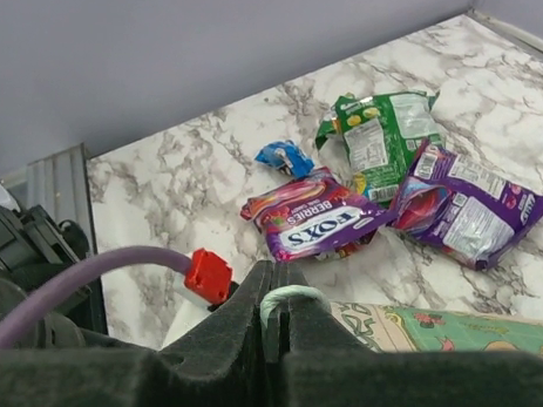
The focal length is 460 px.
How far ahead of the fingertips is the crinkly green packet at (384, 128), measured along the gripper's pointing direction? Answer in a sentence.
Along the gripper's pointing direction, the crinkly green packet at (384, 128) lies ahead of the fingertips by 34.1 cm.

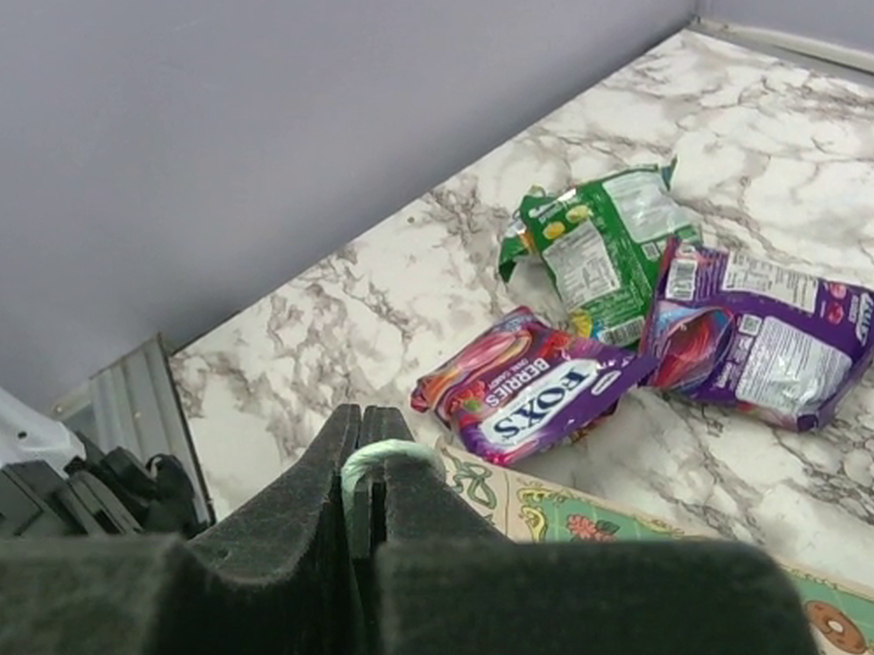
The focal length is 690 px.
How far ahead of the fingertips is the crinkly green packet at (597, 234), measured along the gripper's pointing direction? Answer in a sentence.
Along the gripper's pointing direction, the crinkly green packet at (597, 234) lies ahead of the fingertips by 31.1 cm.

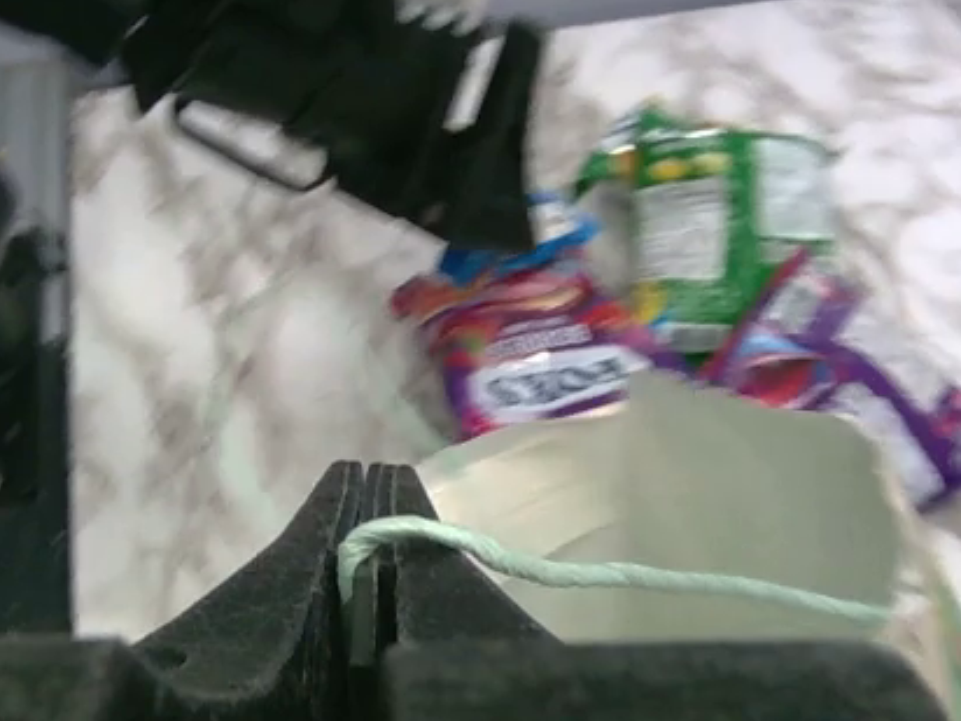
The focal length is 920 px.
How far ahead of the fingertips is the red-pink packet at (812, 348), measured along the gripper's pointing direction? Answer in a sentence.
Along the gripper's pointing direction, the red-pink packet at (812, 348) lies ahead of the fingertips by 22.7 cm.

